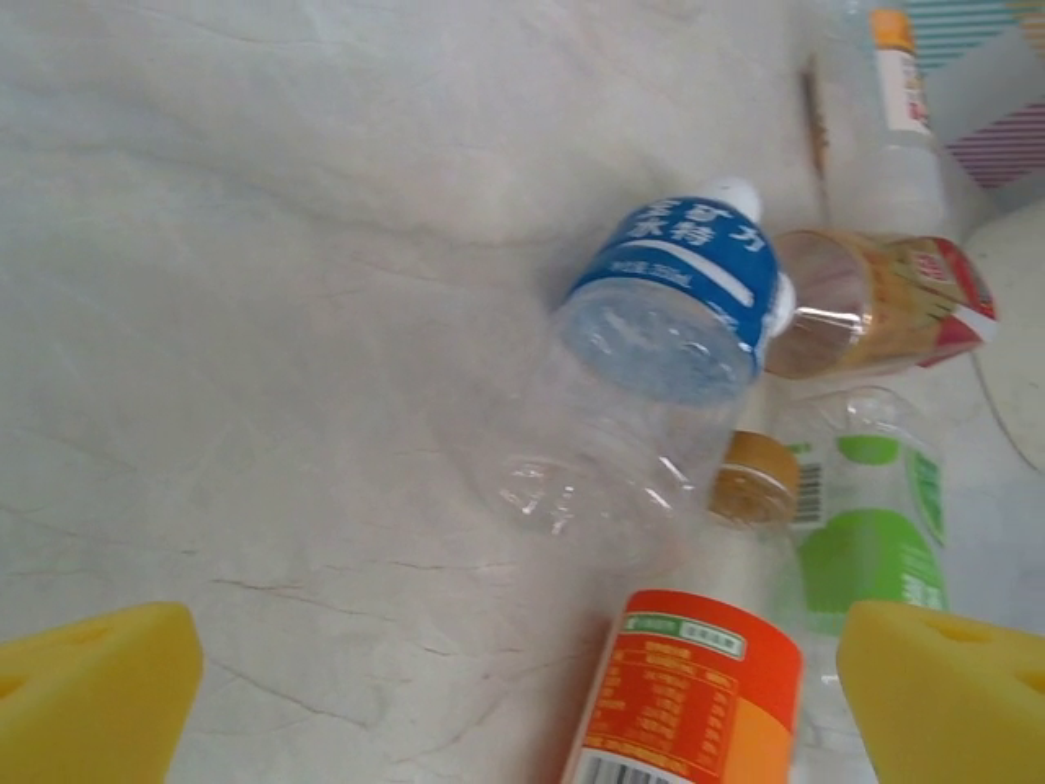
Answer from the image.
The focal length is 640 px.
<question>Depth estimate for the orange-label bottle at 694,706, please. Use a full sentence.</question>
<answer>The orange-label bottle at 694,706 is at a depth of 16.7 cm.</answer>
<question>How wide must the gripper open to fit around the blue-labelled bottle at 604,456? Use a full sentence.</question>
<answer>The span of the blue-labelled bottle at 604,456 from edge to edge is 6.5 cm.</answer>
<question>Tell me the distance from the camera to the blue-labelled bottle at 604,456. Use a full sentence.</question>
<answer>The blue-labelled bottle at 604,456 lies at roughly 16.7 cm from the camera.</answer>
